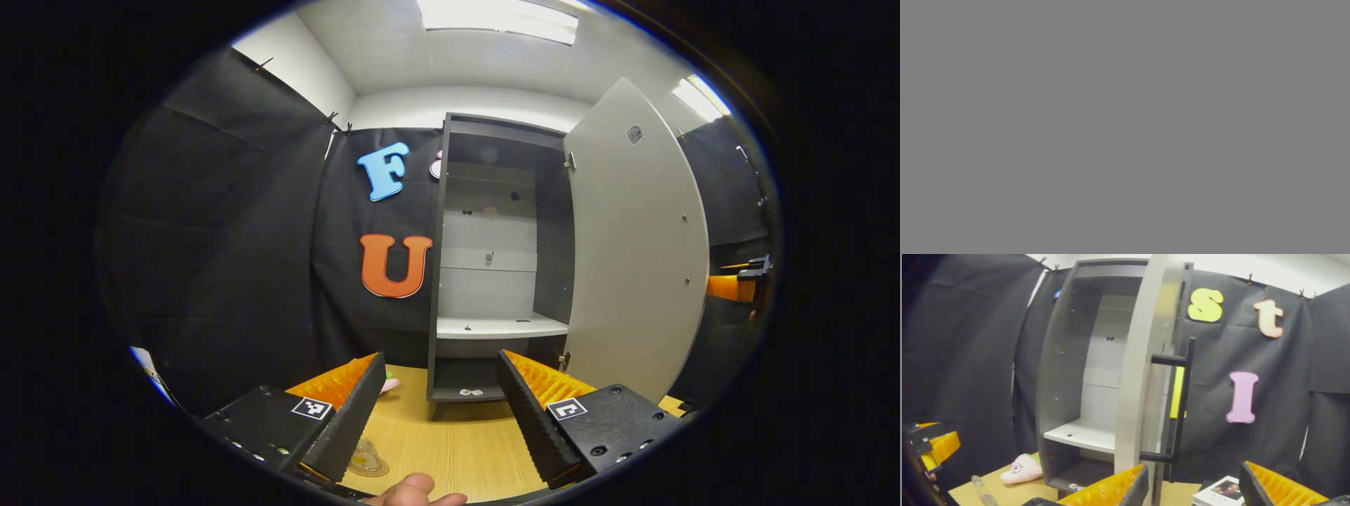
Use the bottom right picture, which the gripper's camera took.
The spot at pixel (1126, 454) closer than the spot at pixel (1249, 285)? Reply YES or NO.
YES.
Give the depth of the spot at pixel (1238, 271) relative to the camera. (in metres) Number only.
0.906
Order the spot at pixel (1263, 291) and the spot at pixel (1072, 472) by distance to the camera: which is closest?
spot at pixel (1072, 472)
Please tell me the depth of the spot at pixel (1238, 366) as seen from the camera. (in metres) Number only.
0.859
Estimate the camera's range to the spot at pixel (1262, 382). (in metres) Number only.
0.803
